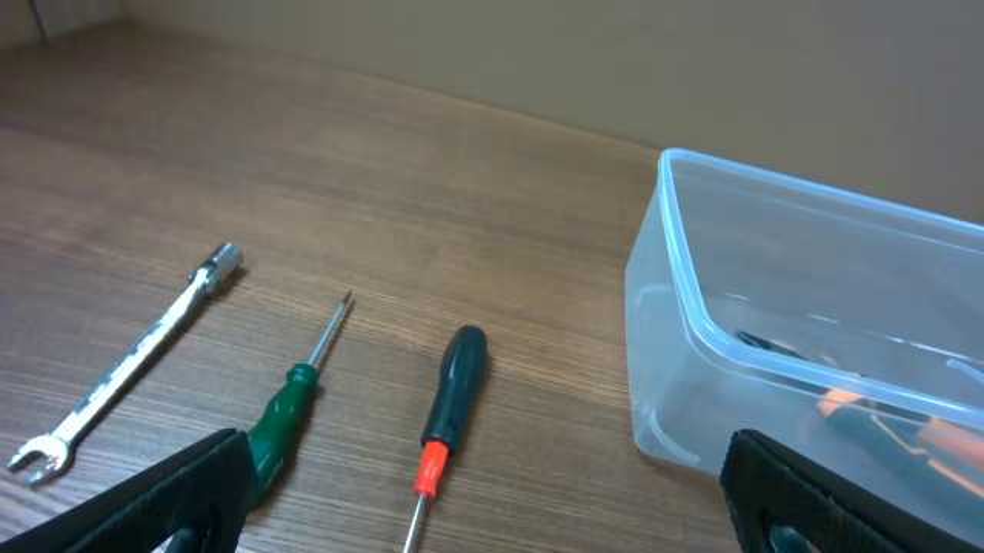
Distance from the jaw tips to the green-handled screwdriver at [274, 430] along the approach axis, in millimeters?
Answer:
97 mm.
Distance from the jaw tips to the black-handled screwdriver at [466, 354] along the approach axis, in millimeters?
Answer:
153 mm.
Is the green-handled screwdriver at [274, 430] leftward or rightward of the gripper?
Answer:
Left.
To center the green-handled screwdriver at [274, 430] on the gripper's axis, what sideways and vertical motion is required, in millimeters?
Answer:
96 mm left / 86 mm down.
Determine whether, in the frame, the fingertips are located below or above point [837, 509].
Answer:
Above.
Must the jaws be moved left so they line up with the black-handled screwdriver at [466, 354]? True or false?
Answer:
True.
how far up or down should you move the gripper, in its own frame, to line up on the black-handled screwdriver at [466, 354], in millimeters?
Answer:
83 mm down.
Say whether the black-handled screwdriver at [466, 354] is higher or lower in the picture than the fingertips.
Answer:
Higher.
